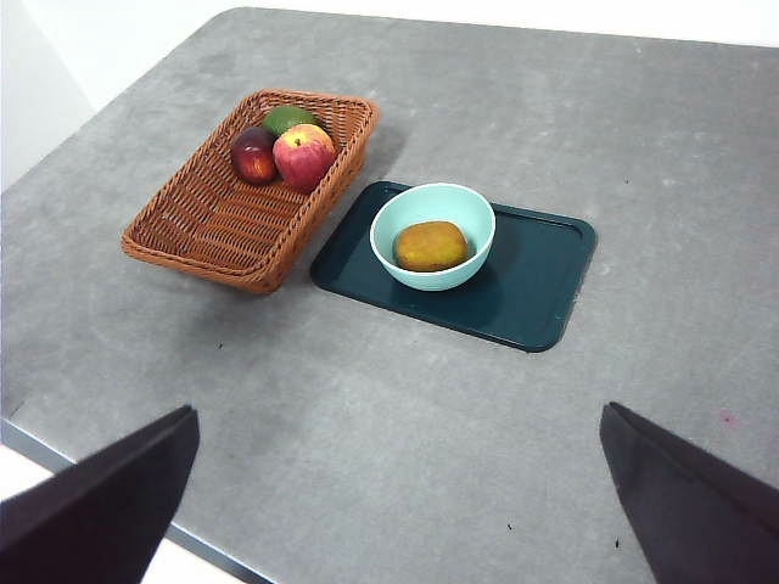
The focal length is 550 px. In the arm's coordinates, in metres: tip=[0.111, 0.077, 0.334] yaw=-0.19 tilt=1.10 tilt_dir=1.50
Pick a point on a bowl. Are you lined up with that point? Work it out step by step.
Bowl: pixel (433, 275)
Where the gripper would land if lowered straight down: below the picture
Gap right in the picture ≈ -0.024 m
Gap up in the picture ≈ 0.275 m
Picture right, in the arm's axes = (cos(yaw), sin(yaw)) = (cos(-0.19), sin(-0.19)) = (0.982, -0.189)
Picture up, in the arm's axes = (-sin(yaw), cos(yaw)) = (0.189, 0.982)
Move = gap right · picture right + gap up · picture up = -0.024 · (0.982, -0.189) + 0.275 · (0.189, 0.982) = (0.028, 0.275) m
Goal = tip + move = (0.111, 0.077) + (0.028, 0.275) = (0.139, 0.352) m
Distance to move = √(0.028² + 0.275²) = 0.276 m
Lined up (within 0.02 m)? 0.276 ≥ 0.02, so no
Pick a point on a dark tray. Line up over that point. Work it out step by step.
Dark tray: pixel (537, 285)
Where the gripper would land if lowered straight down: below the picture
Gap right in the picture ≈ 0.068 m
Gap up in the picture ≈ 0.292 m
Picture right, in the arm's axes = (cos(yaw), sin(yaw)) = (cos(-0.19), sin(-0.19)) = (0.982, -0.189)
Picture up, in the arm's axes = (-sin(yaw), cos(yaw)) = (0.189, 0.982)
Move = gap right · picture right + gap up · picture up = 0.068 · (0.982, -0.189) + 0.292 · (0.189, 0.982) = (0.122, 0.274) m
Goal = tip + move = (0.111, 0.077) + (0.122, 0.274) = (0.233, 0.351) m
Distance to move = √(0.122² + 0.274²) = 0.300 m
Lined up before the move (within 0.02 m)? 0.300 ≥ 0.02, so no
